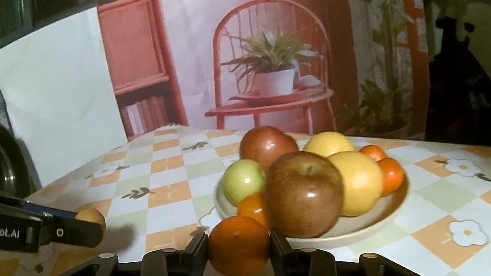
Prompt: Which wording, closer to or farther from, turns 'the orange at (238, 244) is ___ the lens than the green apple at (244, 176)' into a correct statement?
Response: closer to

Prompt: Were both items moved onto the same ray from the camera without changing their distances, which would be the occluder, the dark red-green apple at (304, 187) or the green apple at (244, 176)?
Response: the dark red-green apple

